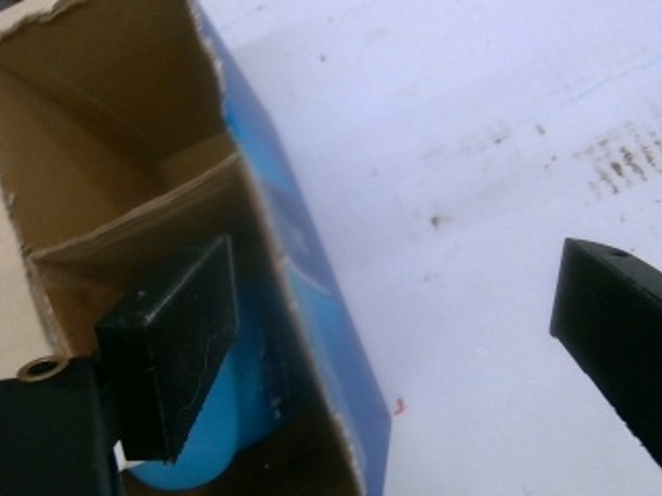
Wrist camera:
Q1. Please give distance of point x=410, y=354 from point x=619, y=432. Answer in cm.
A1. 15.0 centimeters

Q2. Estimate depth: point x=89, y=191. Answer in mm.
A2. 246 millimeters

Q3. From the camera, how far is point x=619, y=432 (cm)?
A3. 29.5 centimeters

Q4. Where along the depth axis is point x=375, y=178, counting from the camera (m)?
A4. 0.335 meters

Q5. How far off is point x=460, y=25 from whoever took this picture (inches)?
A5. 13.4 inches

